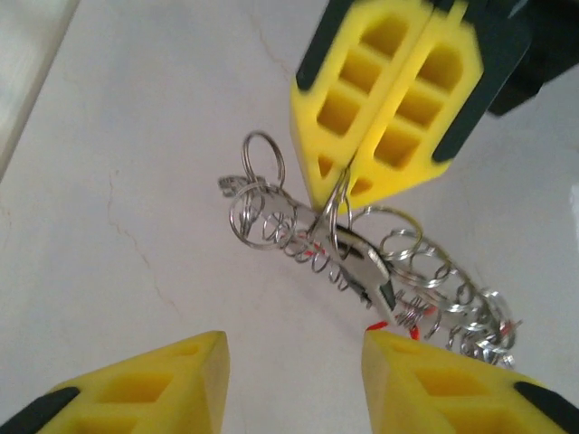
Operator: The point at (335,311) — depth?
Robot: 284 millimeters.
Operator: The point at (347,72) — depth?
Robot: 102 millimeters.
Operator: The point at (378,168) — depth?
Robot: 102 millimeters.
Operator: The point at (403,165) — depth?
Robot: 103 millimeters.
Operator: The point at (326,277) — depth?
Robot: 297 millimeters.
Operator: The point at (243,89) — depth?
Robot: 407 millimeters.
